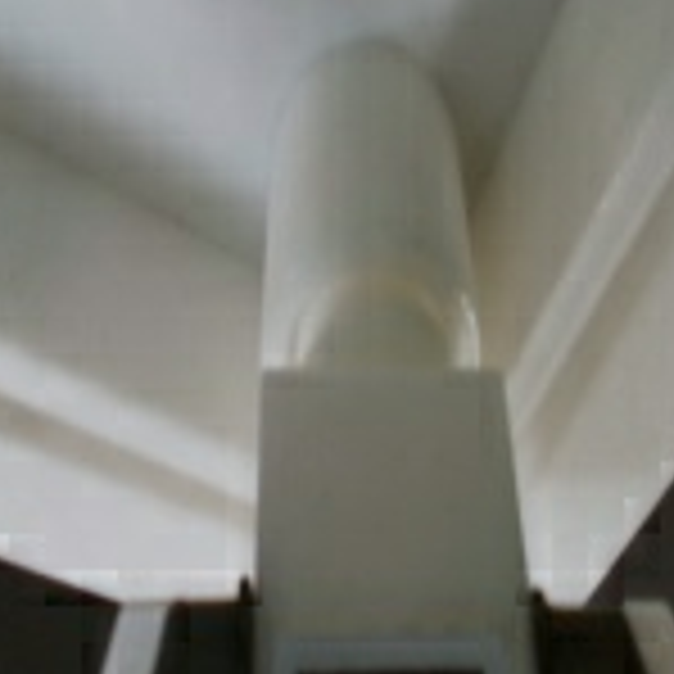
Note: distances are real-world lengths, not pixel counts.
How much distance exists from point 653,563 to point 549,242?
3.70 inches

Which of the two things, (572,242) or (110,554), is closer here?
(572,242)

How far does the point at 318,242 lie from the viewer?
0.088 meters

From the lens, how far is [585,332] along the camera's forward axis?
10.5cm

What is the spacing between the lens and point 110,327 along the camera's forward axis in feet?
0.360

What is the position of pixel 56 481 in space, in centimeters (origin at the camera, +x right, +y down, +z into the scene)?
(-4.6, 1.3, 12.0)

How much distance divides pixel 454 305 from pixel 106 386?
53mm

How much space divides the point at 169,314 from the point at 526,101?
61 mm

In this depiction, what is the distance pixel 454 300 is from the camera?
0.277ft

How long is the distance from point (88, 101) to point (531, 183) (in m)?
0.072

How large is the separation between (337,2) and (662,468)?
0.068 meters

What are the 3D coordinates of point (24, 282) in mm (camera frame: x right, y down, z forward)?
(-46, -5, 106)

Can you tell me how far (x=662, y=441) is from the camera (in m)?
0.114

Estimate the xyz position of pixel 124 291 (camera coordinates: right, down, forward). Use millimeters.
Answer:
(-34, -4, 114)

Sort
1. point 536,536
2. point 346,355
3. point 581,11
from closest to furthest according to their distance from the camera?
point 346,355 → point 581,11 → point 536,536

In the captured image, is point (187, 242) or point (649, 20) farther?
point (187, 242)

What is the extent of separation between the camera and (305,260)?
0.292 feet

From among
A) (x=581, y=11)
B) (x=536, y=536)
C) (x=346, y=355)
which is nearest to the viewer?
(x=346, y=355)

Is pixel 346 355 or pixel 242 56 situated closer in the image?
pixel 346 355

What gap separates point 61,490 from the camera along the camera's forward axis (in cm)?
12.1

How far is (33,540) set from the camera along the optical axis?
12.7 centimetres

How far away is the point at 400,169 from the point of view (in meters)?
0.098

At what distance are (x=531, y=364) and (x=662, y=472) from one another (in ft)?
0.090
